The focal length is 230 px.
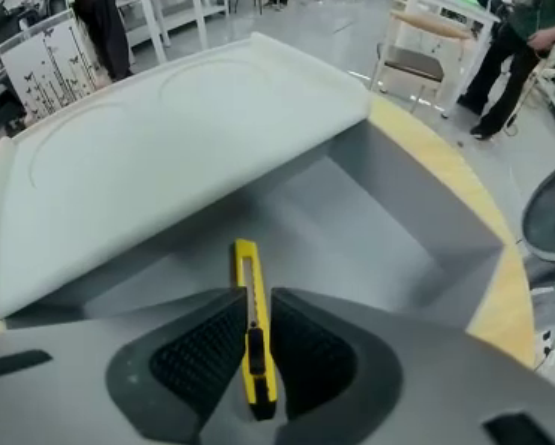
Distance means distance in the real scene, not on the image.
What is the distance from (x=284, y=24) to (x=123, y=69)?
7.194ft

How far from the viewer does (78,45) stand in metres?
0.141

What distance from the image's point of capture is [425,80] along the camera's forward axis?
2.999 feet

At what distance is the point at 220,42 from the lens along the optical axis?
1.999 m

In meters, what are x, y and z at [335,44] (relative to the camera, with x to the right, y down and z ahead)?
(0.693, -1.921, 1.990)

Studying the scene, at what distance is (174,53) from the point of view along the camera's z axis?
74.33 inches

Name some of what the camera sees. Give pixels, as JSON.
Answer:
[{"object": "yellow utility knife", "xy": [246, 279]}]

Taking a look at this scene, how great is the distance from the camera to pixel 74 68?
0.495ft

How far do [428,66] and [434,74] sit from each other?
0.295ft

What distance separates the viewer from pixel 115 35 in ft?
3.588

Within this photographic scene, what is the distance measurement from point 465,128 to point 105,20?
2805 mm

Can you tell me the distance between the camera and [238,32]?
7.060ft

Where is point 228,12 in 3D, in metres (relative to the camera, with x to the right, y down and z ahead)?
(-0.695, -3.102, 2.437)

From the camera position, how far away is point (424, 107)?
143.1 cm
